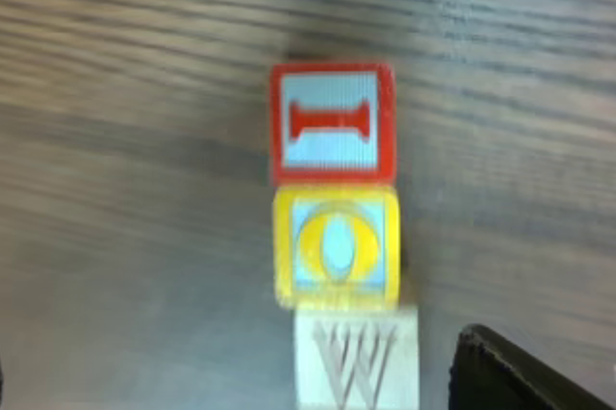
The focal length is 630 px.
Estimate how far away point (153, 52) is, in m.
0.190
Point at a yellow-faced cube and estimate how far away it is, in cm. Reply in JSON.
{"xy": [335, 220], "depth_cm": 15.4}
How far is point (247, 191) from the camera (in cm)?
18.9
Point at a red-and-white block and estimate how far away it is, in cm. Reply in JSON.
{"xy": [332, 97], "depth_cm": 15.1}
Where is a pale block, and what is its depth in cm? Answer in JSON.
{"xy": [357, 345], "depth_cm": 15.7}
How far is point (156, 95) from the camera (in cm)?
19.1
